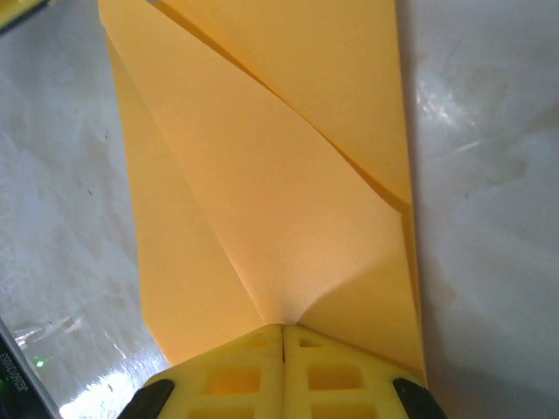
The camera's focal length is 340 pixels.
**Question:** Quick one: depth of the point at column 326, row 168?
A. 4.1cm B. 2.3cm C. 7.1cm D. 12.5cm
**Answer:** C

**Question:** Relative to the camera, is the point at column 211, row 45 nearer than the point at column 145, row 128?
A. No B. Yes
**Answer:** B

**Question:** I want the depth gap: how far behind the point at column 512, row 169 is the point at column 46, row 365?
A. 8.8cm B. 18.3cm
**Answer:** B

**Question:** Measure the straight-line distance from the point at column 326, row 168 to the point at column 271, row 106.
**Answer:** 1.9cm.

**Question:** What's the depth of the point at column 422, row 286 in this frame?
A. 6.9cm B. 4.8cm C. 9.9cm D. 3.3cm
**Answer:** A

**Question:** distance from camera to the point at column 271, row 106?
A. 14.3cm B. 7.6cm
**Answer:** B

